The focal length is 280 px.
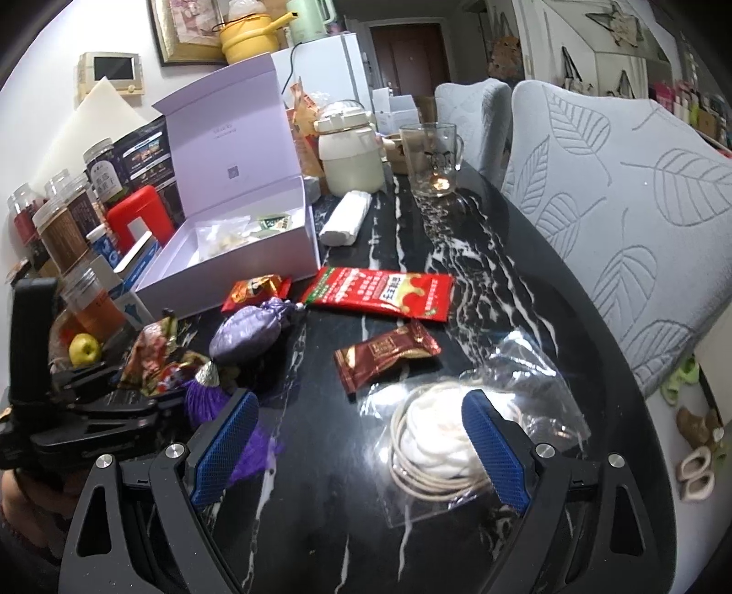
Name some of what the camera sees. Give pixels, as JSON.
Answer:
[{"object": "white coiled cord", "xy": [435, 439]}]

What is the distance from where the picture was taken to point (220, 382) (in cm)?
19.6

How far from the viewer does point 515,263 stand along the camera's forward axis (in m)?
0.252

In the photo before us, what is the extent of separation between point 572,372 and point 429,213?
0.273 meters

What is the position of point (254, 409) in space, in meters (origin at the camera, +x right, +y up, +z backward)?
(-0.045, -0.041, -0.109)

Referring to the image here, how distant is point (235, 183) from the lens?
0.408 metres

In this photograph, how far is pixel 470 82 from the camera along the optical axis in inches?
90.78

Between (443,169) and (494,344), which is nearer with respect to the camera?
(494,344)

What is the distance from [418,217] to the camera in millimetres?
355

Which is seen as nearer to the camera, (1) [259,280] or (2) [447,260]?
(1) [259,280]

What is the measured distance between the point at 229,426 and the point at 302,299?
0.611 feet

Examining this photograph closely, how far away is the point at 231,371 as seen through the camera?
0.205 meters

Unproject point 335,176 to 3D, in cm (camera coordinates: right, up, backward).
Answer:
(-4.0, 21.5, -41.1)

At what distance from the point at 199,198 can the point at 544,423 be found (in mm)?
543

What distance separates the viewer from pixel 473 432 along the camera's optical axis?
0.325ft

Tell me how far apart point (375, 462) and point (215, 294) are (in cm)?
24.1

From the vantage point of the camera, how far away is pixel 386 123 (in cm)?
75.7
